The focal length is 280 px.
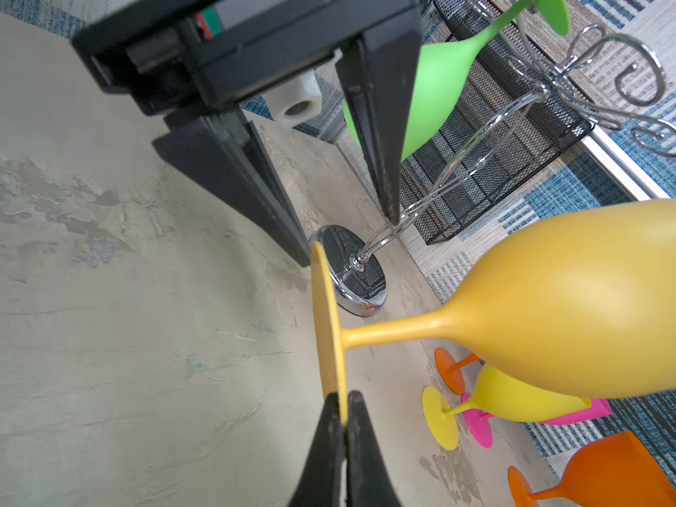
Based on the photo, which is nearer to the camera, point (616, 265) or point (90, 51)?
point (90, 51)

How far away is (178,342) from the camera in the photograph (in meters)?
0.226

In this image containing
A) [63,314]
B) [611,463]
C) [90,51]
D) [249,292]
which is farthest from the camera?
[611,463]

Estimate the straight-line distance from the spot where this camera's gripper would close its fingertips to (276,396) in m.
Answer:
0.183

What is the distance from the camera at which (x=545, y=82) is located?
0.281m

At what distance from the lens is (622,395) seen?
0.378ft

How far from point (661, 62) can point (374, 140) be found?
2.104ft

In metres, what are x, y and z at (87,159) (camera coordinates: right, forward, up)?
(-0.227, 0.261, 0.080)

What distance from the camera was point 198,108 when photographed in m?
0.109

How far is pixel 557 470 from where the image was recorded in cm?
56.6

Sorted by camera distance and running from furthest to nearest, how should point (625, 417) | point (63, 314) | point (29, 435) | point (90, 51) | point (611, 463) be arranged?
point (625, 417) > point (611, 463) > point (63, 314) > point (29, 435) > point (90, 51)

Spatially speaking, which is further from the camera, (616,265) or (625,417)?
(625,417)

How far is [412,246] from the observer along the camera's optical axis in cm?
70.4

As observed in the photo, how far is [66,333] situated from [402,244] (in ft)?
2.001

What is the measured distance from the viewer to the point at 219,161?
10.4cm

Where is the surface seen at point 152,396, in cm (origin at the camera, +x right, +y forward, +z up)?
(-12.5, 19.5, -9.0)

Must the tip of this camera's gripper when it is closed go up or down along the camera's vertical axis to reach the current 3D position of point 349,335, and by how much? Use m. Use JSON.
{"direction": "up", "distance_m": 0.018}

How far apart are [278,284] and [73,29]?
41.9 cm

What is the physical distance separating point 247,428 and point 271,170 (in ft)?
0.611

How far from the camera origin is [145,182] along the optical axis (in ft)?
0.946

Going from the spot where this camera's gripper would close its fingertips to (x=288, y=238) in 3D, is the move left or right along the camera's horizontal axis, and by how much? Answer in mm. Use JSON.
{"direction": "left", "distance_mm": 26}

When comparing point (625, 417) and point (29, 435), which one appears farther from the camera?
point (625, 417)

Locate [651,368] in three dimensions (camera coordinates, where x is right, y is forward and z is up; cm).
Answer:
(11.9, 10.6, -4.0)

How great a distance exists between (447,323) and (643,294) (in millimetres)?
70

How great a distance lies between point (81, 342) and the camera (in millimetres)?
187

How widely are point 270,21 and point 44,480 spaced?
223mm

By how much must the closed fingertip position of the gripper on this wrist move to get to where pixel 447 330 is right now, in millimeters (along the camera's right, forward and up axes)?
(47, 31, 18)
